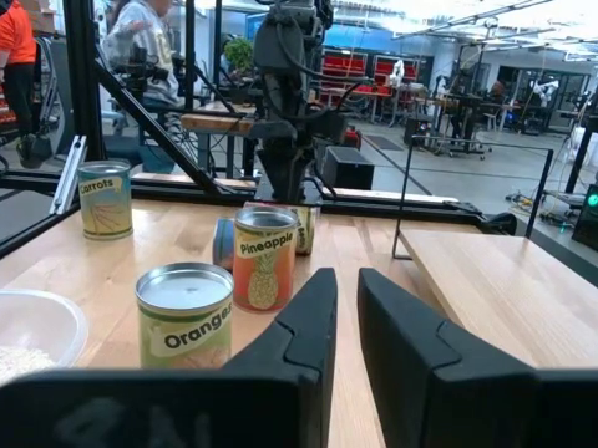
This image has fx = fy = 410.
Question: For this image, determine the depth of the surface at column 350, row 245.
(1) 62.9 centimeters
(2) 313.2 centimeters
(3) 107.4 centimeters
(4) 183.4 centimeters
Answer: (1) 62.9 centimeters

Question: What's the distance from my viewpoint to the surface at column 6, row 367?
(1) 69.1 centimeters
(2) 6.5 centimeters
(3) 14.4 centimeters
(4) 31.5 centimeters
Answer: (4) 31.5 centimeters

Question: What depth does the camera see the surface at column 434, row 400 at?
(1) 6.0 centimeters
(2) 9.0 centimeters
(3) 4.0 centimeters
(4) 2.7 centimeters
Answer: (1) 6.0 centimeters

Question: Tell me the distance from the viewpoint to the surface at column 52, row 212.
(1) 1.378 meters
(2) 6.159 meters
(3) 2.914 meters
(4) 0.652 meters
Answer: (4) 0.652 meters

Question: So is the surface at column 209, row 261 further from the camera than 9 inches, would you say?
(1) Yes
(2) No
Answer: (1) Yes

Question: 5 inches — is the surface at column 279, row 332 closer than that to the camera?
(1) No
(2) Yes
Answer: (2) Yes

